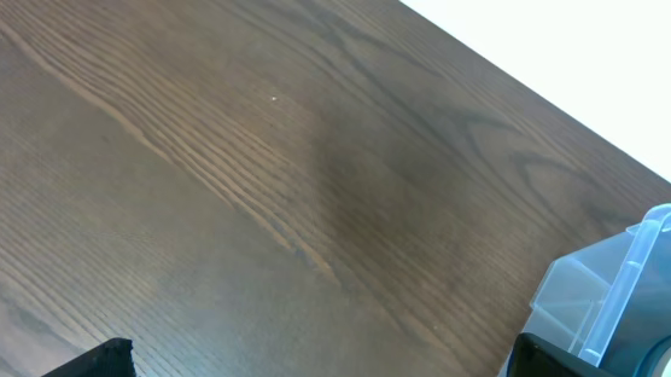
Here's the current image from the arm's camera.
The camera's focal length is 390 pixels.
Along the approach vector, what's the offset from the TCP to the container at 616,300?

about 162 millimeters

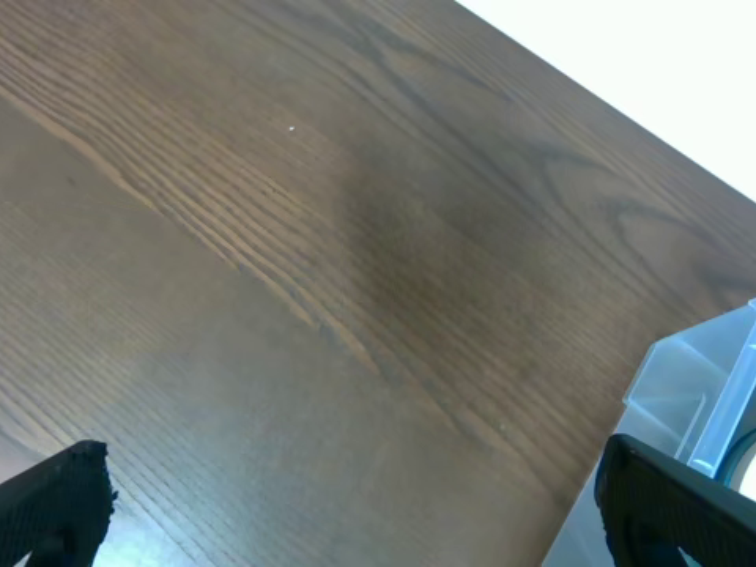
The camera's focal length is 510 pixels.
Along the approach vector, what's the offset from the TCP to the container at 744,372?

about 167 millimeters

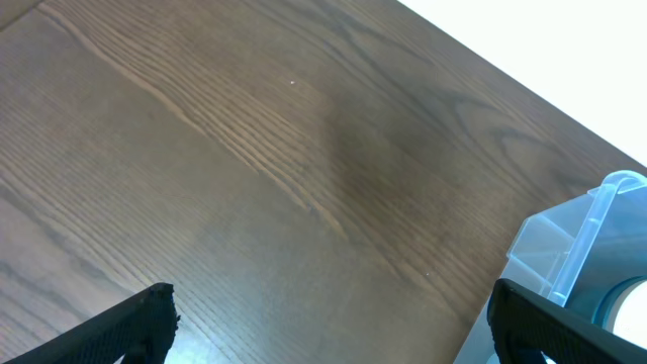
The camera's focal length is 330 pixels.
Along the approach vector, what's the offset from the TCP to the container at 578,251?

about 159 millimeters

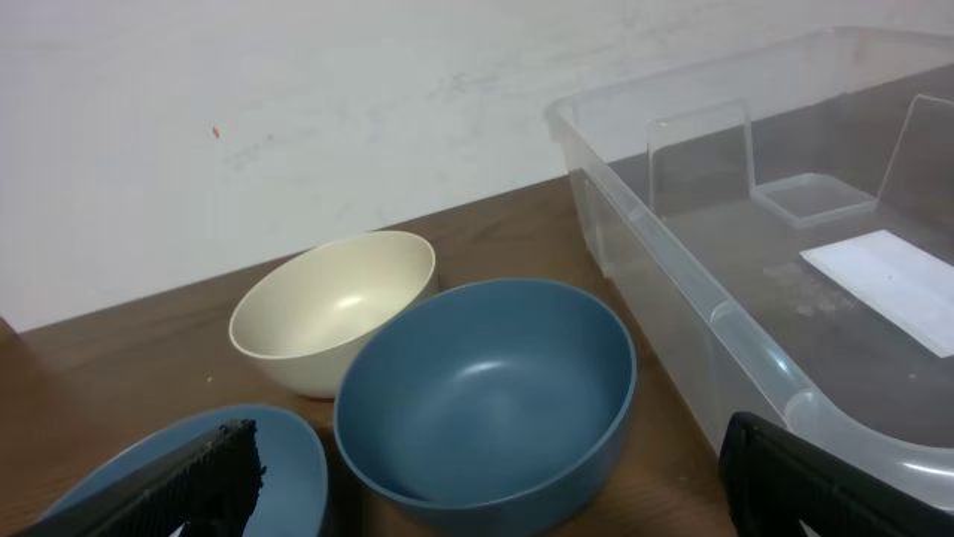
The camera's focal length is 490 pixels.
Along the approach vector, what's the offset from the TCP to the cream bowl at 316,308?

about 319 millimeters

